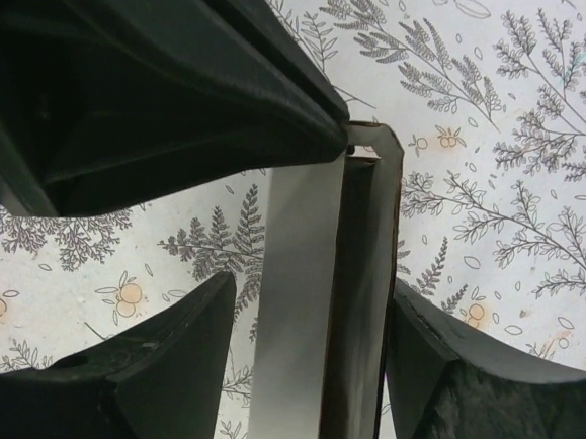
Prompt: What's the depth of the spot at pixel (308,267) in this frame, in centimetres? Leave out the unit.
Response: 13.3

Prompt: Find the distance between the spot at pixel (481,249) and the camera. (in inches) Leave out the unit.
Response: 9.1

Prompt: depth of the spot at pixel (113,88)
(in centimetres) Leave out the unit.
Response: 8.2

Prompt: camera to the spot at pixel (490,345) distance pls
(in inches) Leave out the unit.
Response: 3.3

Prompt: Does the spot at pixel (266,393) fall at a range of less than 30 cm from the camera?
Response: Yes

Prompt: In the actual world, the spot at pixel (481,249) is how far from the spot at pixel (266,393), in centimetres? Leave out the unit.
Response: 14.9

